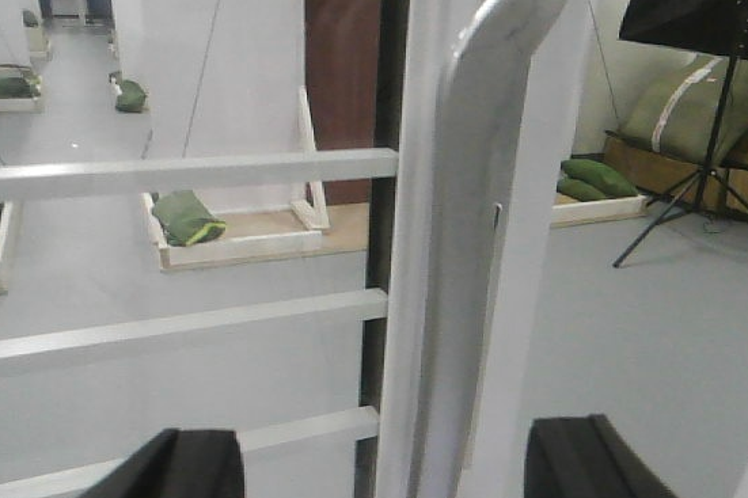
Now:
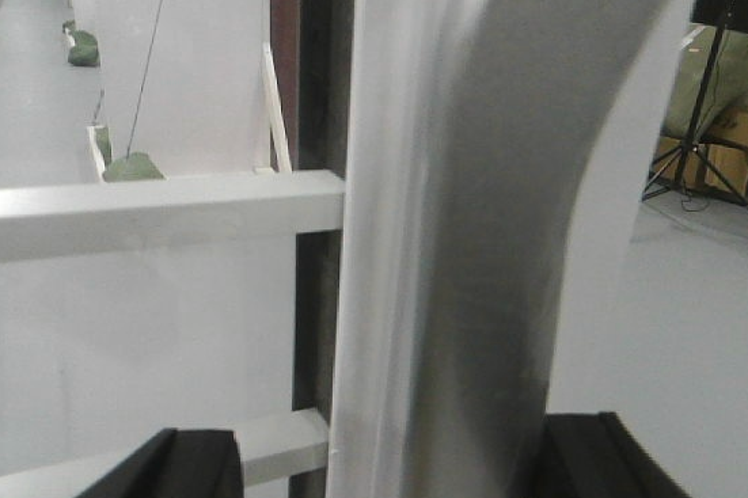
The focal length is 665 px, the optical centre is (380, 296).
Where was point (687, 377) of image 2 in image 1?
[707, 387]
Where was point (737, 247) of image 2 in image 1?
out of view
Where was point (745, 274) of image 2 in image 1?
out of view
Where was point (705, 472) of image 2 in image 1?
[723, 472]
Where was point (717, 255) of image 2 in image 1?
[738, 274]
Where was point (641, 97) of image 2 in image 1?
[545, 102]
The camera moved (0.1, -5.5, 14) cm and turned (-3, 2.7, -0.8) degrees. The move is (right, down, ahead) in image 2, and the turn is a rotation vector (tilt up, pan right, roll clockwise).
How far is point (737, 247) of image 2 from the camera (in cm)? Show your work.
Same point in image 1: out of view, so can't triangulate
Estimated depth ~ 268.8 cm
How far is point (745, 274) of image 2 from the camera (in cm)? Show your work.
Same point in image 1: out of view, so can't triangulate
Estimated depth ~ 248.1 cm
